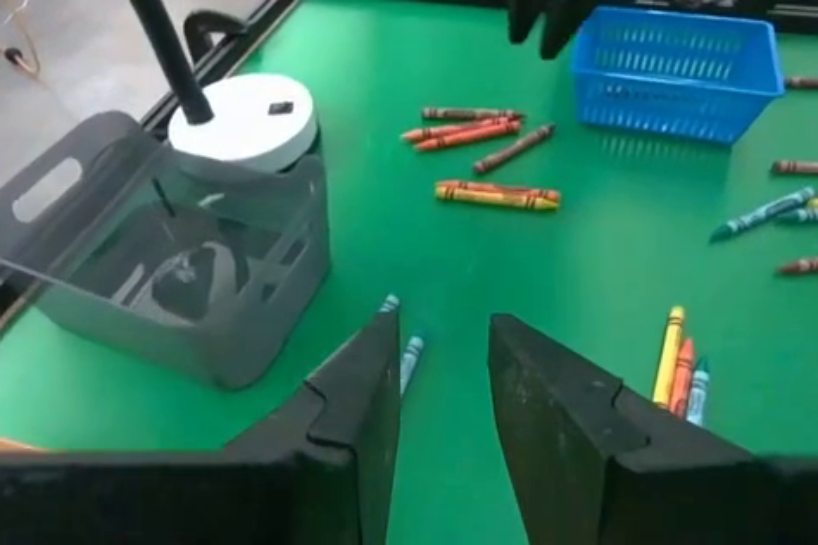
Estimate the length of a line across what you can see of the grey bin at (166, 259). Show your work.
Actual span ≈ 21.5 cm
Edges: (13, 177), (315, 288)
Span in pixels = √((315 − 13)² + (288 − 177)²) = 322 px
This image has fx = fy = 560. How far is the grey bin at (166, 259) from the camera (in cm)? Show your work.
Distance = focal length × actual span / span in pixels = 560 × 21.5 / 322 = 37.4 cm
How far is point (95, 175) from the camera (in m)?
0.405
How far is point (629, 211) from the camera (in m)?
0.409
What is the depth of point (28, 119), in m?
2.121
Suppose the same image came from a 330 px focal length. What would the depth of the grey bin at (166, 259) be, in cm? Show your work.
Distance = focal length × actual span / span in pixels = 330 × 21.5 / 322 = 22.0 cm
